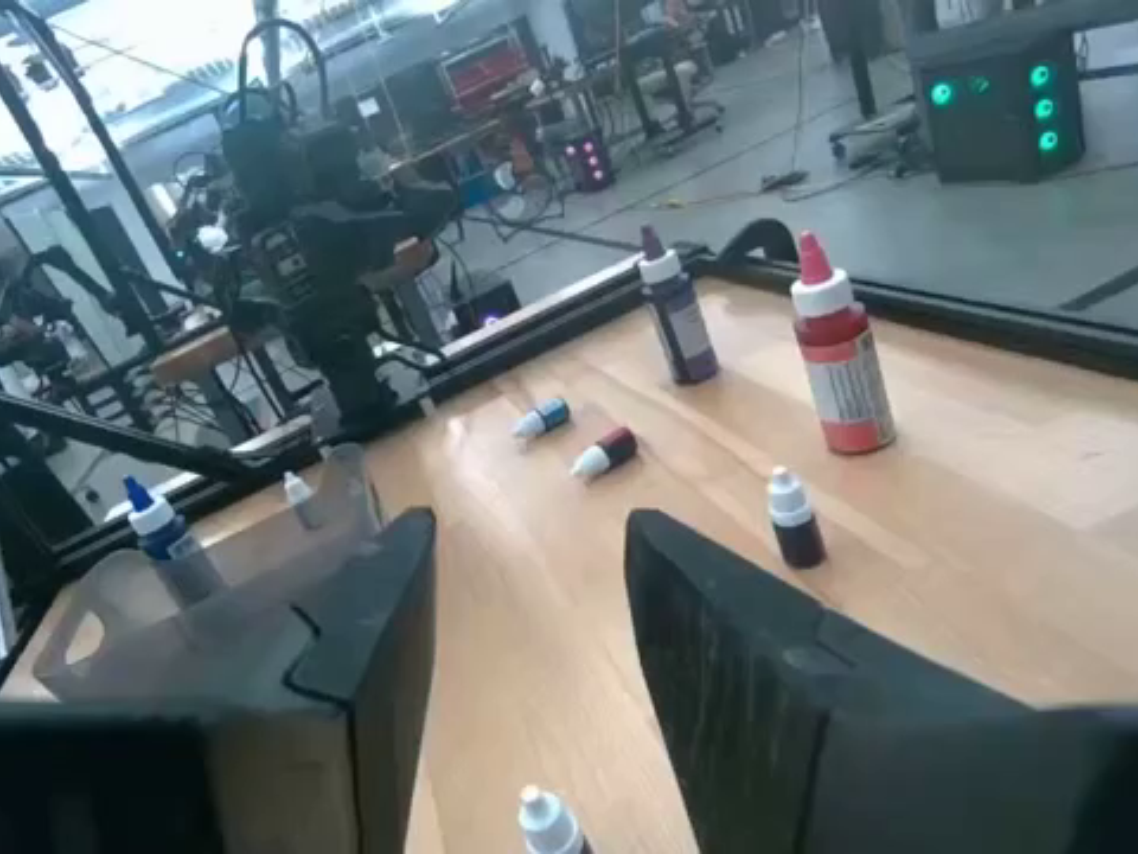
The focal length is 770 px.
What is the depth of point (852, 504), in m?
0.373
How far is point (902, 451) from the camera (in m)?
0.392
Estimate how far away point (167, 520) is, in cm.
52.3
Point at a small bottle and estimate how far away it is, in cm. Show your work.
Position in the image: (835, 340)
Edges: (808, 232), (863, 451)
Span in pixels = √((863 - 808)² + (451 - 232)²) = 226 px
Physical span ≈ 11.8 cm
Distance from the camera = focal length · physical span / span in pixels = 770 · 11.8 / 226 = 40.2 cm
